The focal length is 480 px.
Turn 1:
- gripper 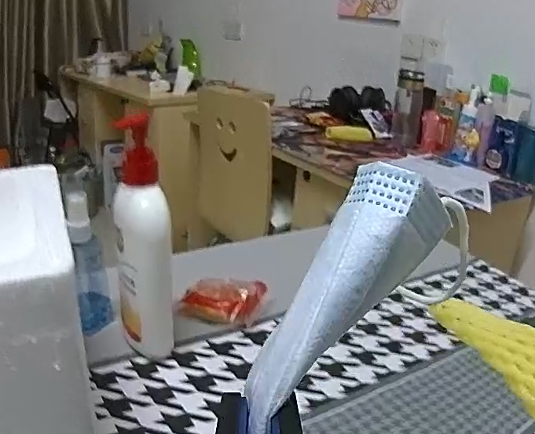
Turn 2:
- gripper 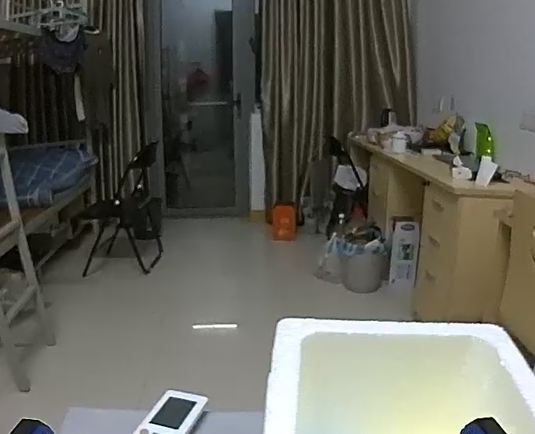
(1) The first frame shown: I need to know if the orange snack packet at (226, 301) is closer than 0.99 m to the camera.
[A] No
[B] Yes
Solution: B
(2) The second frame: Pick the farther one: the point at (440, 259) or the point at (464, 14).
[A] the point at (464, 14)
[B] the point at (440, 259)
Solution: A
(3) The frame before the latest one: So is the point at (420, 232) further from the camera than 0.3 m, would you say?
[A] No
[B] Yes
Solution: A
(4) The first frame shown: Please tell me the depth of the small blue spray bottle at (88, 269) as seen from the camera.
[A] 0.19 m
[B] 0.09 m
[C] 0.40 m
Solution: C
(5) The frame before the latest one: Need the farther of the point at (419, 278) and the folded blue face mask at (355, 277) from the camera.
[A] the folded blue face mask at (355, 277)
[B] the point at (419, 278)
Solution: B
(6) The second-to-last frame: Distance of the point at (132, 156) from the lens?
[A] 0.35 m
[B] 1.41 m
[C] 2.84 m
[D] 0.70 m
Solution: A
